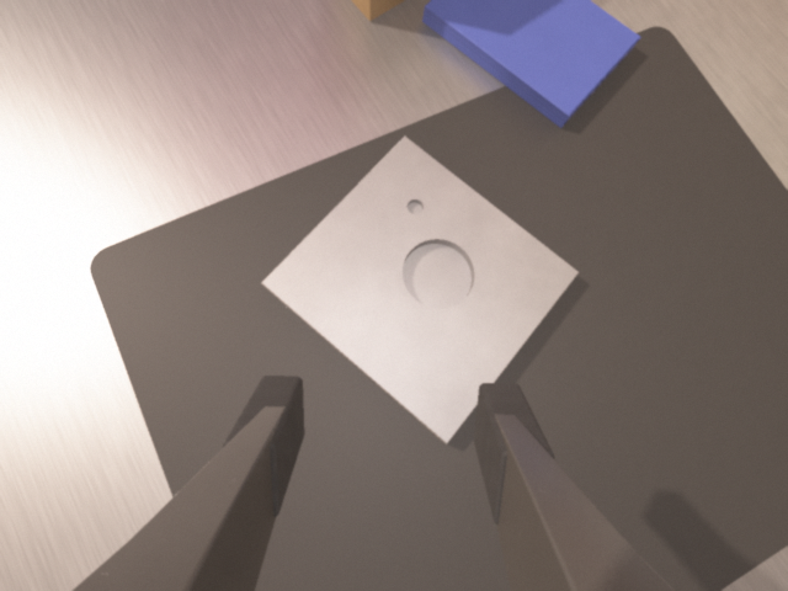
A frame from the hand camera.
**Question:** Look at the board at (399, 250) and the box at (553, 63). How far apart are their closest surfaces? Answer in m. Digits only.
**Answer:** 0.066

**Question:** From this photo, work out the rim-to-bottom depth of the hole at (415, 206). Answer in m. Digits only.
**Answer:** 0.004

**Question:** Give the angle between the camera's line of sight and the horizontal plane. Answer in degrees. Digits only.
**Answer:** 75

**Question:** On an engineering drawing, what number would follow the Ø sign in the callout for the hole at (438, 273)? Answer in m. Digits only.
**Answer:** 0.033

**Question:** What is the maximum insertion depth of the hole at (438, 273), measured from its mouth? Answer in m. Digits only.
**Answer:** 0.006

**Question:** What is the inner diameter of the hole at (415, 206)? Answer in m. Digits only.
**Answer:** 0.008

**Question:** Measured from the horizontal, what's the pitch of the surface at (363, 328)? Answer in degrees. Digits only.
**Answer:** 0

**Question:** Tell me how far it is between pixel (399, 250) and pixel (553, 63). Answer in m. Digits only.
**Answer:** 0.134

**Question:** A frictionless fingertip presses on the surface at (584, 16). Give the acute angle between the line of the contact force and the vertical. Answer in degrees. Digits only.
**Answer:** 0

